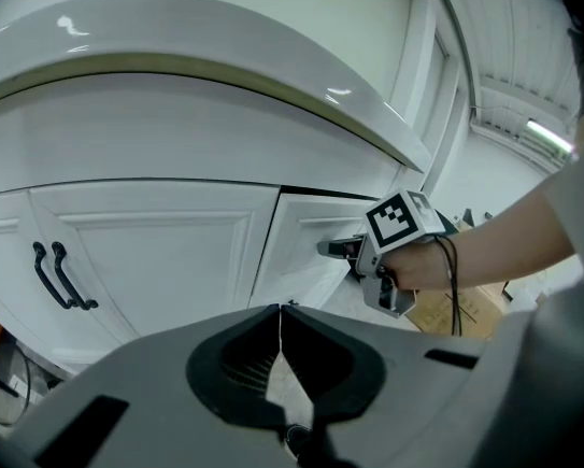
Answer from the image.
* **the drawer at column 304, row 234 distance to camera:** 0.280 m
* **sensor-to-spot at pixel column 159, row 139 distance:** 0.100 m
* **depth to the spot at pixel column 204, row 252:** 0.198 m
* **nearer of the spot at pixel column 315, row 226 and the spot at pixel column 255, row 135:** The spot at pixel column 255, row 135
* **how much farther the spot at pixel column 223, row 128 is than the spot at pixel column 216, row 90:** 0.024 m
* **depth reading for the spot at pixel column 198, row 294:** 0.239 m
* **the spot at pixel column 216, row 90 ↔ the drawer at column 304, row 234 distance:** 0.233 m
